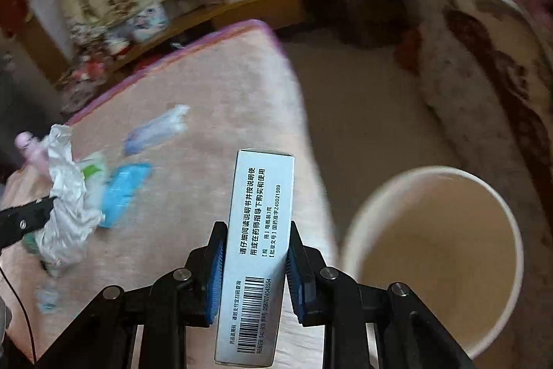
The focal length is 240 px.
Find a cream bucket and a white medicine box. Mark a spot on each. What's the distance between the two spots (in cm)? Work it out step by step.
Cream bucket: at (435, 249), depth: about 34.2 cm
White medicine box: at (258, 242), depth: about 9.7 cm
Difference across the image: about 38.6 cm
Depth difference = 34.2 - 9.7 = 24.5 cm
Straight-line distance = sqrt(difference across the image^2 + depth difference^2) = sqrt(38.6^2 + 24.5^2) = 45.7 cm
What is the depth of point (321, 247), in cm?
18.7
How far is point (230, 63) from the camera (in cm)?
44.5
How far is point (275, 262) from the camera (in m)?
0.10
